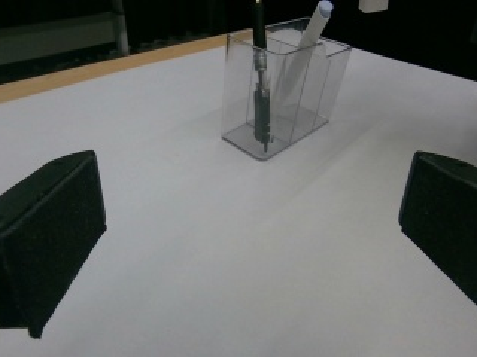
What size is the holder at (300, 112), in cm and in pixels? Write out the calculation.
Real span ≈ 13.4 cm
Opposite edges: (283, 149), (289, 21)
Span in pixels = √((289 - 283)² + (149 - 21)²) = 128 px
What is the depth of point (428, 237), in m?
0.083
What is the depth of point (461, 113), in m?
0.414
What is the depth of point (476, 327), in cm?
19.1
